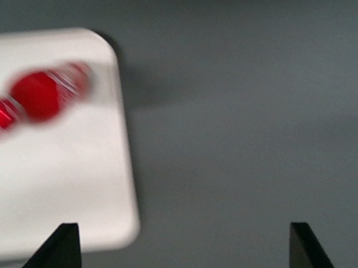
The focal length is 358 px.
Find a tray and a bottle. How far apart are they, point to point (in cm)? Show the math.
Tray: at (14, 190), depth: about 42.5 cm
Bottle: at (37, 95), depth: about 26.7 cm
Offset across the image: about 15.0 cm
Depth offset = 42.5 - 26.7 = 15.8 cm
Straight-line distance = sqrt(offset across the image^2 + depth offset^2) = sqrt(15.0^2 + 15.8^2) = 21.8 cm
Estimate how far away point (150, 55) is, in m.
0.41
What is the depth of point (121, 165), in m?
0.43
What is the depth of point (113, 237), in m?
0.45
